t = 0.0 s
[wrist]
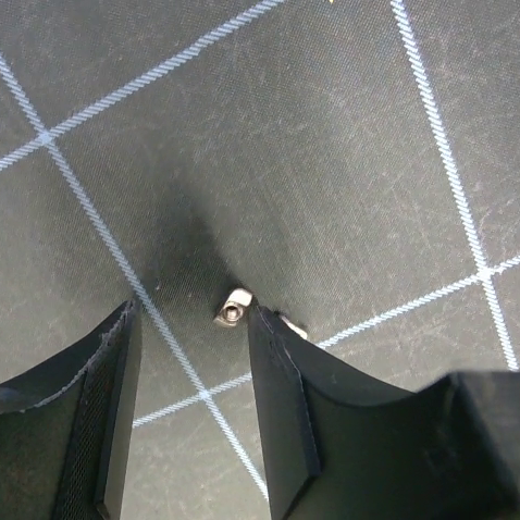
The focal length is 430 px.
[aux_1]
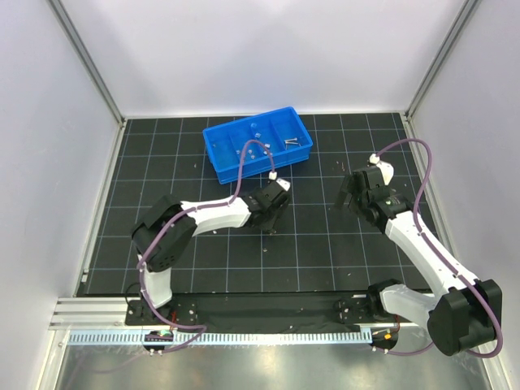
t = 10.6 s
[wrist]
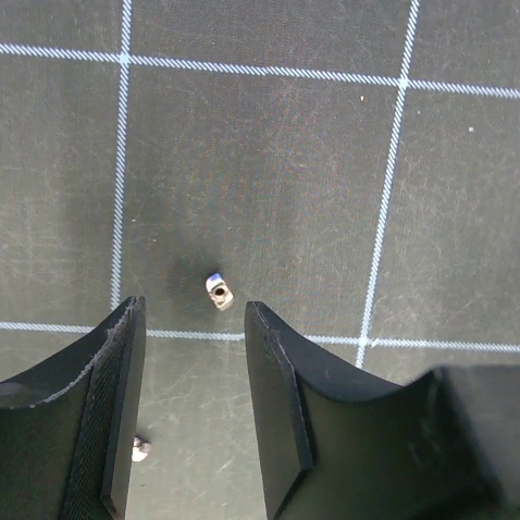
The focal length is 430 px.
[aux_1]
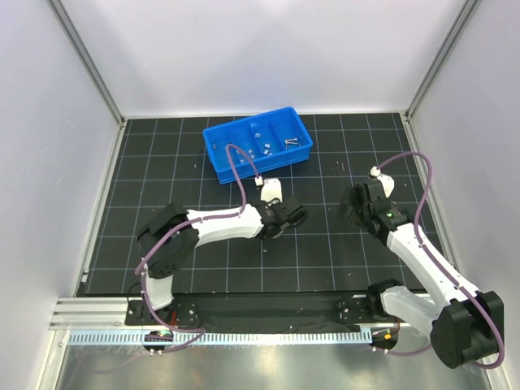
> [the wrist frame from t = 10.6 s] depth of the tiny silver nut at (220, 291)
7.1 in.
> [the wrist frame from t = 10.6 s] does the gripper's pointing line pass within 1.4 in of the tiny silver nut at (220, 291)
Yes.
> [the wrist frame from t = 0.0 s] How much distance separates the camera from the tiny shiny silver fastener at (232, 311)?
6.0 in.
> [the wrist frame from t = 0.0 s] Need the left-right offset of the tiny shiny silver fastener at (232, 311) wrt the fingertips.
Right: 0.5 in.
